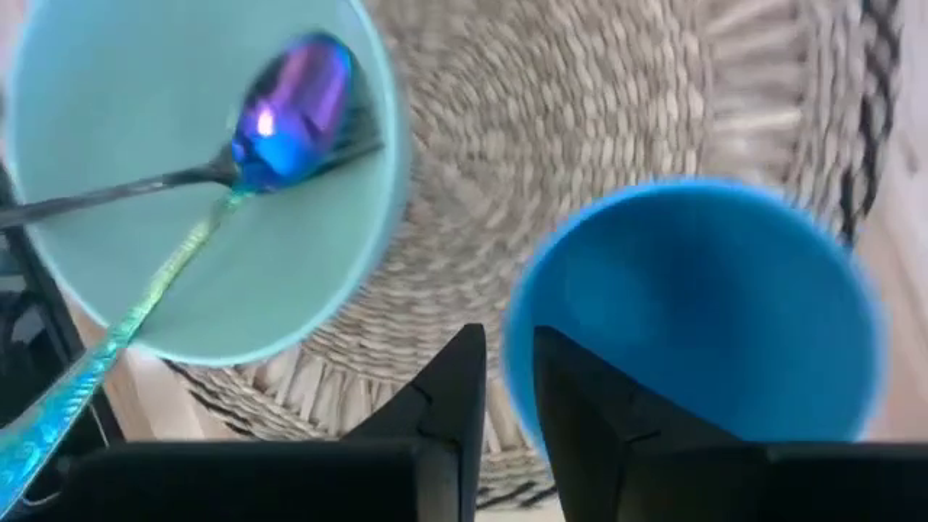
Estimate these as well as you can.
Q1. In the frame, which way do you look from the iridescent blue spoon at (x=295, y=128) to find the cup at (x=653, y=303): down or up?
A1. Down

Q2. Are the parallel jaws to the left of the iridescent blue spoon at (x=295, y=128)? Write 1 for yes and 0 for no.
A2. 0

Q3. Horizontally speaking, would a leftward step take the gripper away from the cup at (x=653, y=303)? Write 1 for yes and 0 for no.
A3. 1

